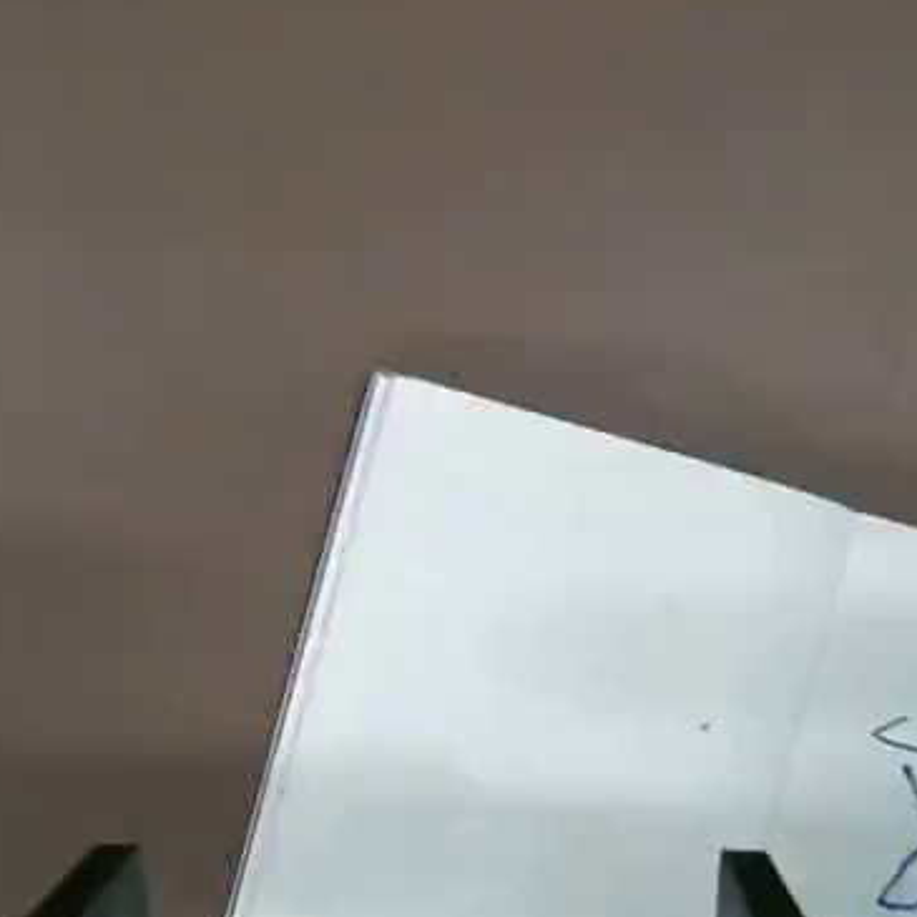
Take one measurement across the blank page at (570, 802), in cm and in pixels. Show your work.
Real span ≈ 13.4 cm
Opposite edges: (277, 729), (732, 843)
Span in pixels = √((732 - 277)² + (843 - 729)²) = 469 px
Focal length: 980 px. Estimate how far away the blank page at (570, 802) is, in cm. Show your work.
Depth = focal length · real span / span in pixels = 980 · 13.4 / 469 = 28.0 cm
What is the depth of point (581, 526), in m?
0.27
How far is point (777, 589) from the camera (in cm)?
27.6
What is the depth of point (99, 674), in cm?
26.6
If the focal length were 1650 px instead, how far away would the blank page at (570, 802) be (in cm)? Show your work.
Depth = focal length · real span / span in pixels = 1650 · 13.4 / 469 = 47.1 cm
